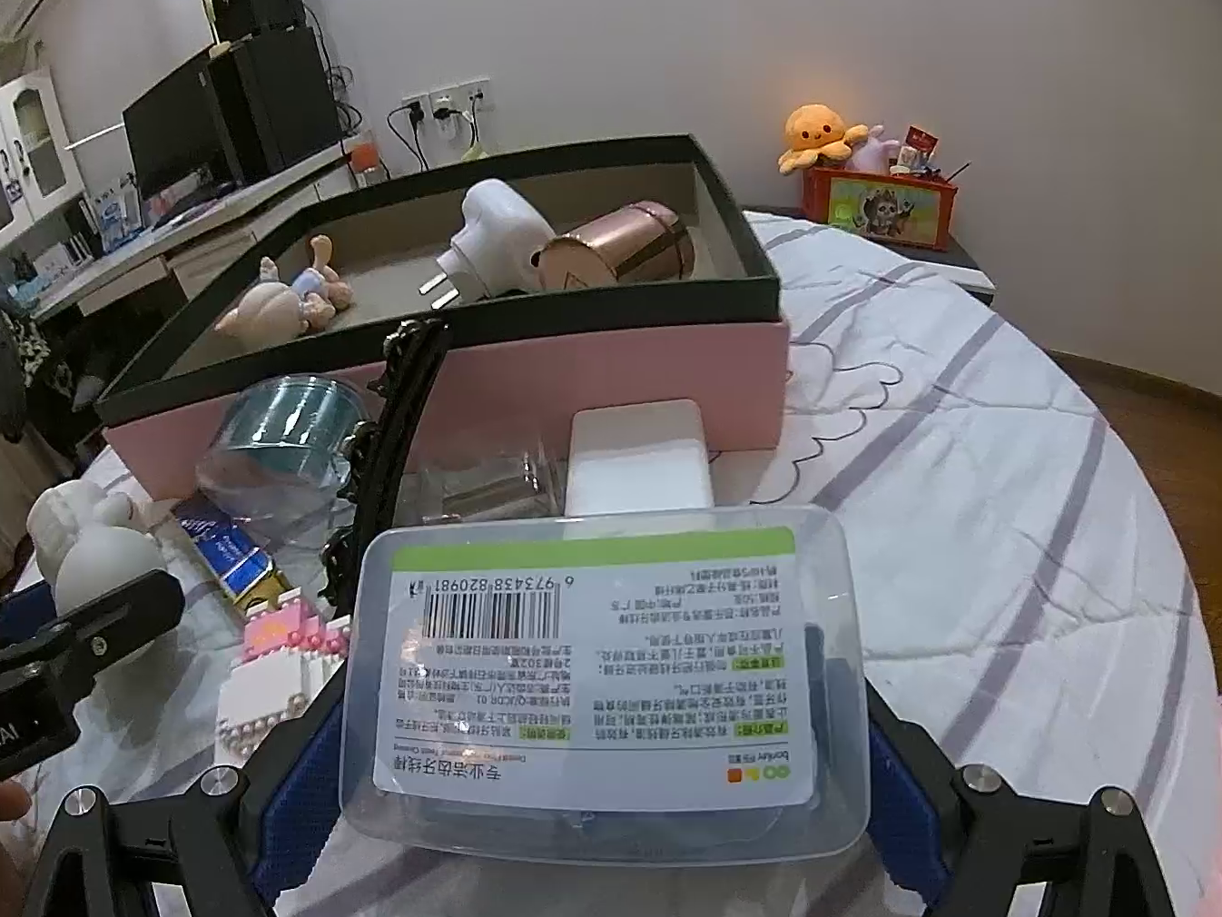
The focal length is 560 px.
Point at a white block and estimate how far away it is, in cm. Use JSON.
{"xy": [639, 458], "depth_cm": 15.1}
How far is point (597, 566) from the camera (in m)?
0.090
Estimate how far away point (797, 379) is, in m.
0.195
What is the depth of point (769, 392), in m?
0.162
